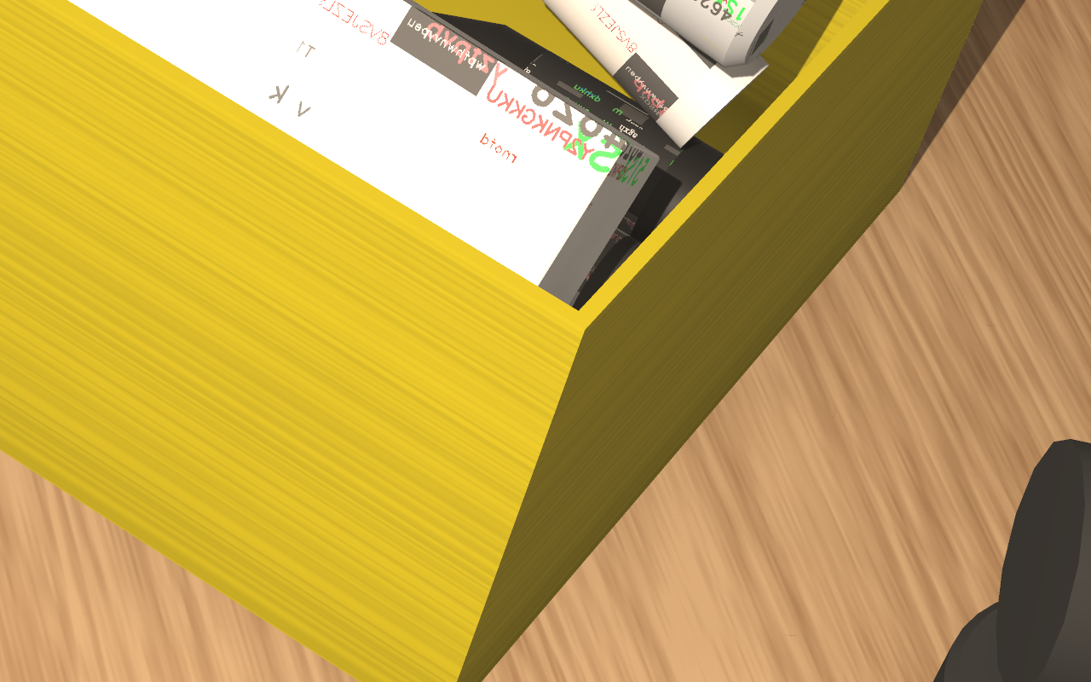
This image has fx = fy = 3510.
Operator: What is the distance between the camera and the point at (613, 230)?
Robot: The camera sees the point at (613, 230) at a depth of 4.4 feet.
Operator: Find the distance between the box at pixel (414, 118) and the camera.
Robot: The box at pixel (414, 118) sits 4.2 feet from the camera.
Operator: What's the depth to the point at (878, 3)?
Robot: The camera is separated from the point at (878, 3) by 4.3 feet.
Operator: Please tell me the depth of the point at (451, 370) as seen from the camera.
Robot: The point at (451, 370) is at a depth of 3.9 feet.
